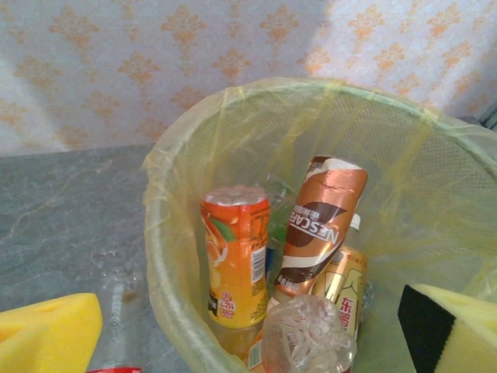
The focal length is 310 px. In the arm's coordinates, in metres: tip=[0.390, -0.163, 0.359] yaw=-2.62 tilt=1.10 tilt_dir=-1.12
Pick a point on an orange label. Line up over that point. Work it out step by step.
Orange label: pixel (235, 228)
Going straight down, the gripper lands at: (231, 345)
Gap right in the image ≈ 0.005 m
Gap up in the image ≈ 0.100 m
Image right, in the arm's axes = (cos(yaw), sin(yaw)) = (cos(-2.62), sin(-2.62)) = (-0.867, -0.498)
Image up, in the arm's axes = (-sin(yaw), cos(yaw)) = (0.498, -0.867)
Move = gap right × image right + gap up × image up = 0.005 × (-0.867, -0.498) + 0.100 × (0.498, -0.867) = (0.045, -0.089) m
Target = tip + move = (0.390, -0.163) + (0.045, -0.089) = (0.435, -0.252) m
Length of the move = √(0.045² + (-0.089)²) = 0.100 m
Lined up to begin with (within 0.02 m)? 0.100 ≥ 0.02, so no
